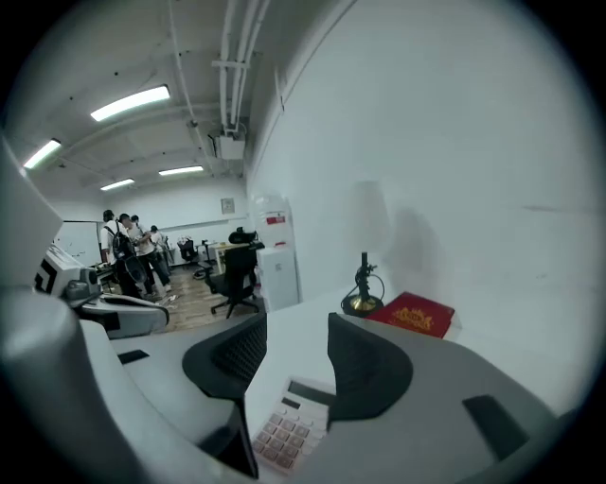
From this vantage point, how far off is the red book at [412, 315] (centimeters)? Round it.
About 29 centimeters
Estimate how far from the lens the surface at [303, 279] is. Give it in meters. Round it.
About 1.14 meters
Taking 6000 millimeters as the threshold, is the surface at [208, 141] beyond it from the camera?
No
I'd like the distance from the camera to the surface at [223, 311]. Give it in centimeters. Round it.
About 168 centimeters
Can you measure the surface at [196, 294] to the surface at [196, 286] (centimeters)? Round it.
About 40 centimeters
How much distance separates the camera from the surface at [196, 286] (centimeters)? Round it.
About 243 centimeters
